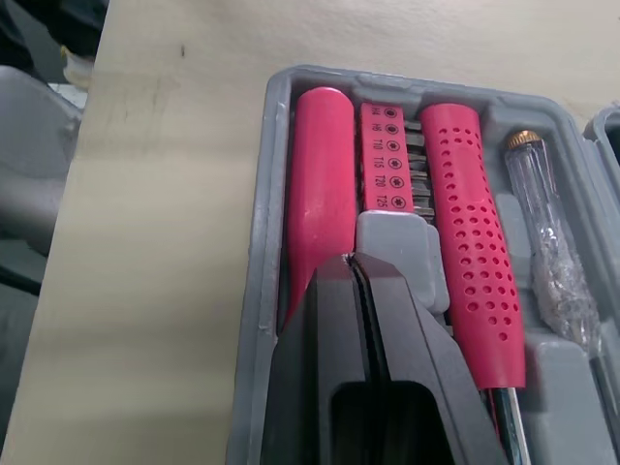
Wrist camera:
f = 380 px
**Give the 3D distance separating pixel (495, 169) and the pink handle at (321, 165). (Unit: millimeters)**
71 mm

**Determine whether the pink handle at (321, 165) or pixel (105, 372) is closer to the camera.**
Pixel (105, 372)

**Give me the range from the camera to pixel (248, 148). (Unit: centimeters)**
14.4 cm

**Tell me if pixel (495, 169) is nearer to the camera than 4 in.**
No

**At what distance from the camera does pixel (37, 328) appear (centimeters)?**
10.8 cm

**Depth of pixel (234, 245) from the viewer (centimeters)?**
12.5 cm

